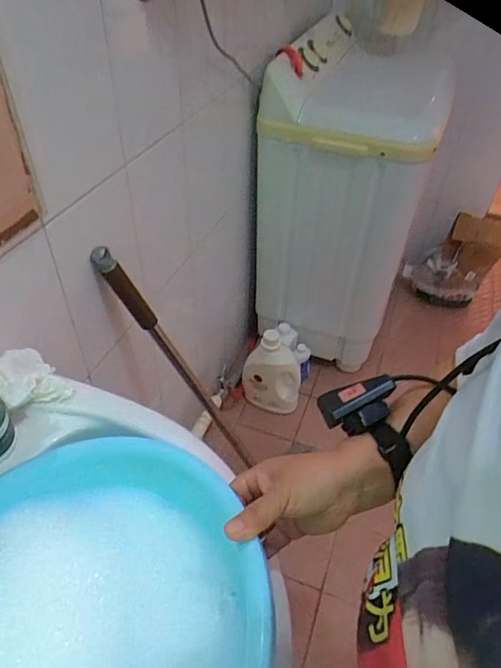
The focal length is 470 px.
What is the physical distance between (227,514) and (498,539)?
30.3 cm

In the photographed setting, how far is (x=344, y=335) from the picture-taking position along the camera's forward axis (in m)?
1.569

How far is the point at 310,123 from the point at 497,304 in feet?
3.967

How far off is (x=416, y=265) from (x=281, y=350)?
35.71 inches

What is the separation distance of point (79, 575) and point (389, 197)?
1097 mm

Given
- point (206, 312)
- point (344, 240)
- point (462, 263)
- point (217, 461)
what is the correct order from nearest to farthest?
point (217, 461), point (344, 240), point (206, 312), point (462, 263)

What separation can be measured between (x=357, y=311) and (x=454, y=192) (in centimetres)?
61.2

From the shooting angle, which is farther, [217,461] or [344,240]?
[344,240]

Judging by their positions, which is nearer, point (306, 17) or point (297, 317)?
point (306, 17)

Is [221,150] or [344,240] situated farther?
[344,240]

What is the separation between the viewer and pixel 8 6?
75.6 cm

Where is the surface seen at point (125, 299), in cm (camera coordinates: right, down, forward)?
(-21.8, -6.0, 82.4)

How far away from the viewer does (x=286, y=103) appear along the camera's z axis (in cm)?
111.5

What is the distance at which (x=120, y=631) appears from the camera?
0.434 m

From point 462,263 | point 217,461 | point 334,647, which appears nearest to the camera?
point 217,461

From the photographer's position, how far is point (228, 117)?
1.062m

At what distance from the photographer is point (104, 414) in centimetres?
57.8

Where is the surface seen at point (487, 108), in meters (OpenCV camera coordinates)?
(0.744, -0.706, 1.471)

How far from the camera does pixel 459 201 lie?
1768 millimetres

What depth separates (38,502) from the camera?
0.483 metres

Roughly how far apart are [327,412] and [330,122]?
98.3cm

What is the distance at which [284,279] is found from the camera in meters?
1.446

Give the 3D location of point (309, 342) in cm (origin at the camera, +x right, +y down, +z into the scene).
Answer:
(20.8, 3.0, 167.2)
